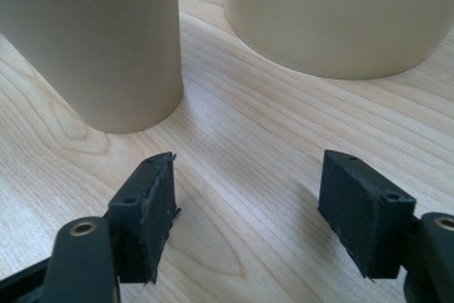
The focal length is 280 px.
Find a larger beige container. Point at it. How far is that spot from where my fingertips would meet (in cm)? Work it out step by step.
Where the fingertips would meet: at (246, 167), depth ≈ 11.2 cm
Larger beige container: at (344, 39), depth ≈ 12.5 cm
Ahead = object depth − fingertip depth = 12.5 − 11.2 = 1.3 cm
Right of the fingertips ≈ 4.6 cm
Down from the fingertips ≈ -5.7 cm
Straight-line distance = √(ahead² + right² + down²) = √(1.3² + 4.6² + (-5.7)²) = 7.4 cm
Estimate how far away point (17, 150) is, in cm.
12.0
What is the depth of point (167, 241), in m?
0.102
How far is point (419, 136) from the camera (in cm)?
12.5
